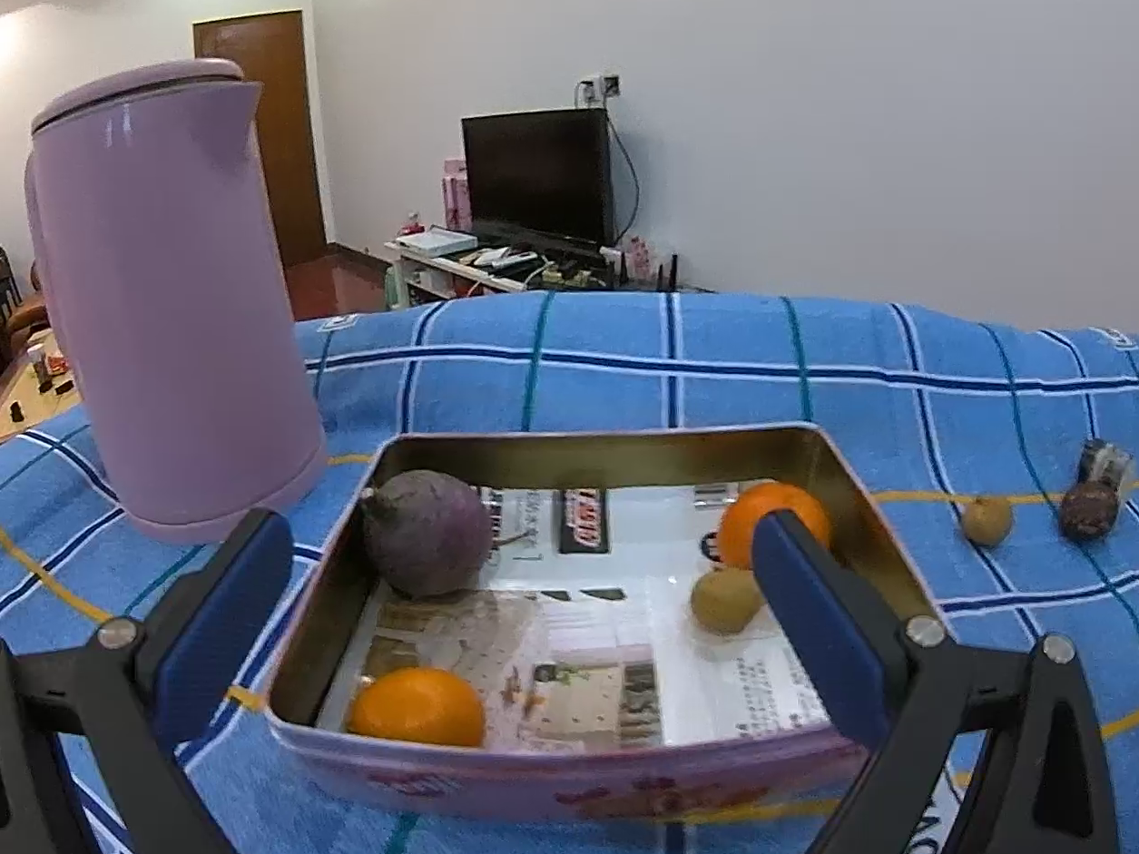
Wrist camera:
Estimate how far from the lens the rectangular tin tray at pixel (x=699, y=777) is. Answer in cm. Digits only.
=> 10.4
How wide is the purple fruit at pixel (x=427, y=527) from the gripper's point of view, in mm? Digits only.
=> 48
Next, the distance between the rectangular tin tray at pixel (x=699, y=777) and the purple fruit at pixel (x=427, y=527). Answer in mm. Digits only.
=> 125
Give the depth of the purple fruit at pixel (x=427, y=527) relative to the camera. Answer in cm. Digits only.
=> 19.1
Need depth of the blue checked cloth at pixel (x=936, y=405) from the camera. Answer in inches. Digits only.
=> 10.2
